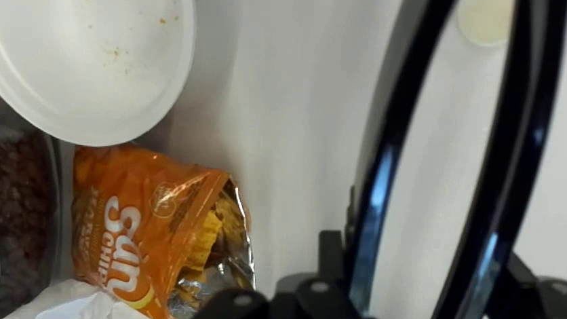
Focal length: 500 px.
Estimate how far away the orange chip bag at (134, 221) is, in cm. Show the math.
True size ≈ 8.7 cm
Opposite edges: (113, 294), (155, 153)
Apparent size = √((155 − 113)² + (294 − 153)²) = 147 px
Depth = focal length × true size / apparent size = 500 × 8.7 / 147 = 29.6 cm
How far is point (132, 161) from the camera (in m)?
0.30
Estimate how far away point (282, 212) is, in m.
0.34
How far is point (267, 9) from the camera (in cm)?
29.7
